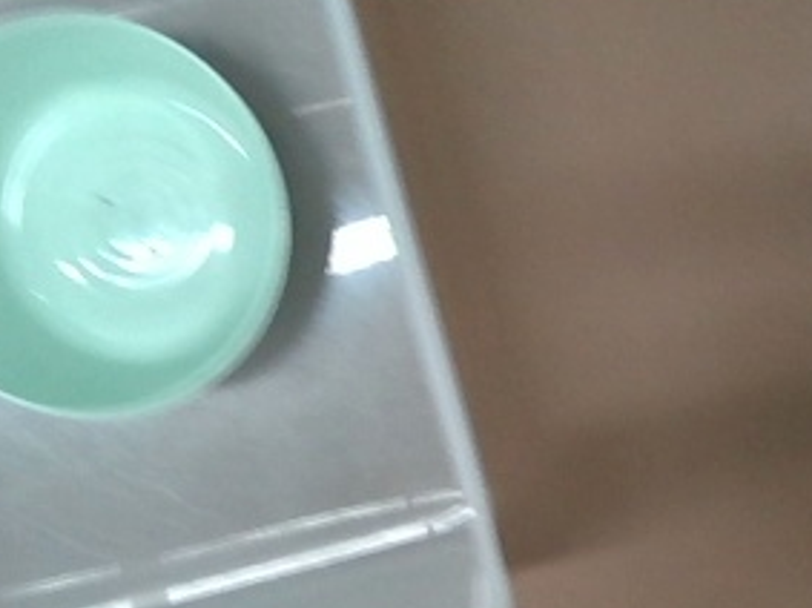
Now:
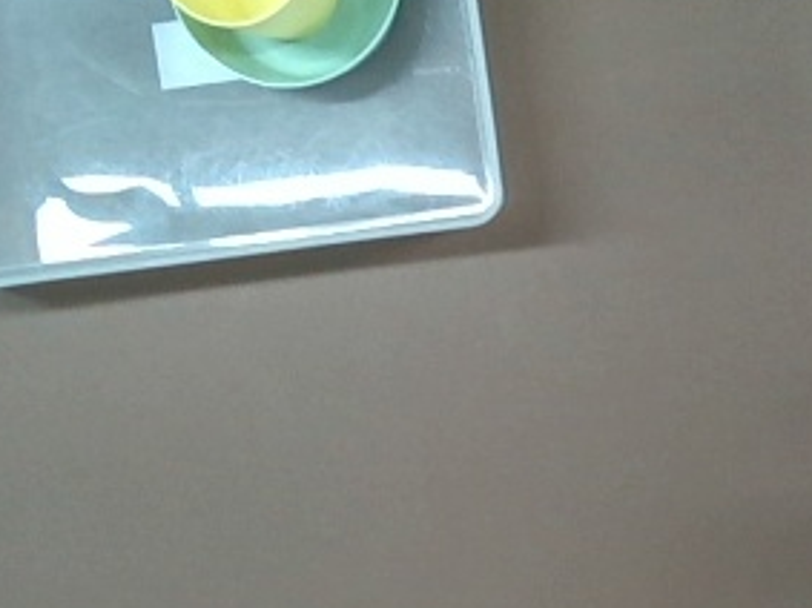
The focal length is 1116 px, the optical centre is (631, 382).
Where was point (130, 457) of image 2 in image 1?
out of view
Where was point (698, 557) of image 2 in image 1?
out of view
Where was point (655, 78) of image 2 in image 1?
[696, 284]
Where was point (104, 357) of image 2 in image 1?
out of view
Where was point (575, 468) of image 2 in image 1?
out of view
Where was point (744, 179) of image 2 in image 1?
out of view
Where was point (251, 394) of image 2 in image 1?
out of view
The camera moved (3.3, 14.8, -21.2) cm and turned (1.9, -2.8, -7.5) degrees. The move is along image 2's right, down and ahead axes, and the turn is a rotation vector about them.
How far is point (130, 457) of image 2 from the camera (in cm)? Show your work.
Same point in image 1: out of view, so can't triangulate
Depth by eye ≈ 62.0 cm
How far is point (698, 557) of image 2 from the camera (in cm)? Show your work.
Same point in image 1: out of view, so can't triangulate
Depth by eye ≈ 62.6 cm
